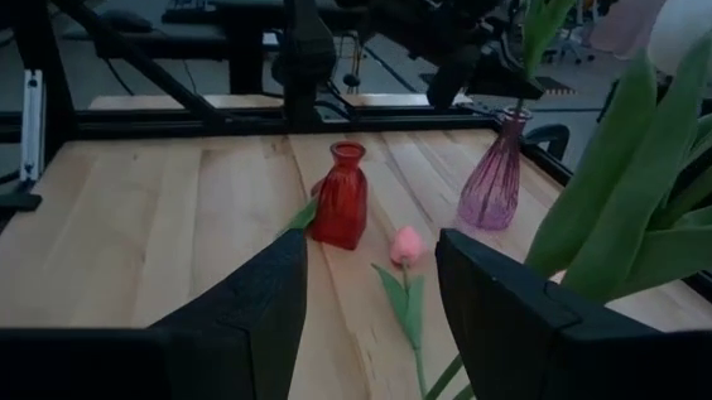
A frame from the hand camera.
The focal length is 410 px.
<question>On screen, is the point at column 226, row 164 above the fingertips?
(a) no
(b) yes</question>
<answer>b</answer>
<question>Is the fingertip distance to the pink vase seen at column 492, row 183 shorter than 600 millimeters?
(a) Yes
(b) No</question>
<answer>a</answer>
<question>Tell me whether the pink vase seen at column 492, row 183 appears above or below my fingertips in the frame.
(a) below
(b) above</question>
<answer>b</answer>
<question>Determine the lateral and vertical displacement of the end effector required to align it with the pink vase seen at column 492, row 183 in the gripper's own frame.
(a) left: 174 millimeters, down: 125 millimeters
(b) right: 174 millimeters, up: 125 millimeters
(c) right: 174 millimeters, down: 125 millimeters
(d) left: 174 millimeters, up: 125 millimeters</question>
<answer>c</answer>
